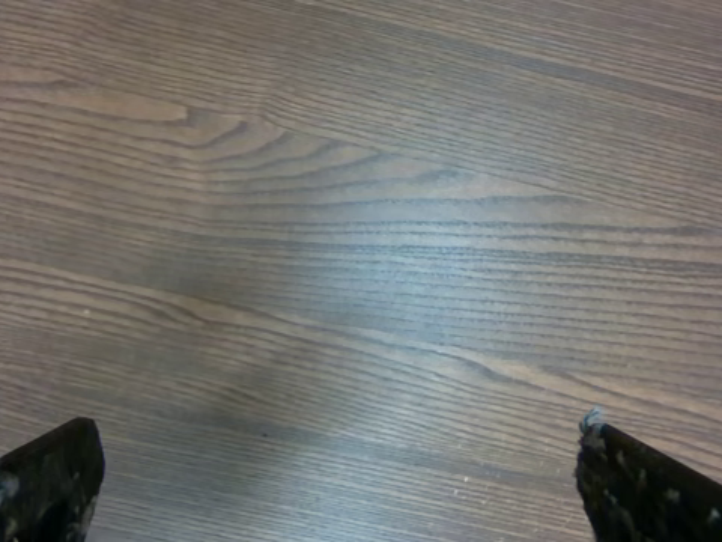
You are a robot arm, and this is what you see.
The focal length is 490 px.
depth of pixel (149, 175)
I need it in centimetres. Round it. 32 centimetres
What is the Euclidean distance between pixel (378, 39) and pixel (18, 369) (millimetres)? 321 millimetres
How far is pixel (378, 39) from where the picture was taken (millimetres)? 337 millimetres
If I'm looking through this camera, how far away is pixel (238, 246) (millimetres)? 320 millimetres
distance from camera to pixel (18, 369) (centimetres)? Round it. 30 centimetres
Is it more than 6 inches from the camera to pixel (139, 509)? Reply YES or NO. YES
